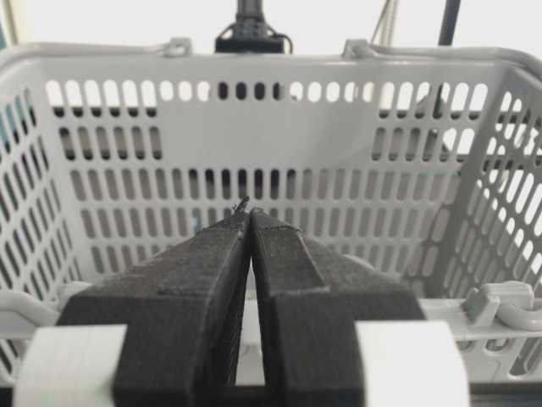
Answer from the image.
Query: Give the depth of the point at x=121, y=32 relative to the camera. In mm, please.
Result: 957 millimeters
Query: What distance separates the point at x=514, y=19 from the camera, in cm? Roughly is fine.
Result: 98 centimeters
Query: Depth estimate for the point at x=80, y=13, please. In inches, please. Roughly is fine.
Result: 37 inches
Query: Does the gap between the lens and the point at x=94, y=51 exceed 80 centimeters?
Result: no
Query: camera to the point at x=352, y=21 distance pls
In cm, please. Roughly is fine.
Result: 95 centimeters
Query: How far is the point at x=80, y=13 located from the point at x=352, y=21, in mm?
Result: 479 millimeters
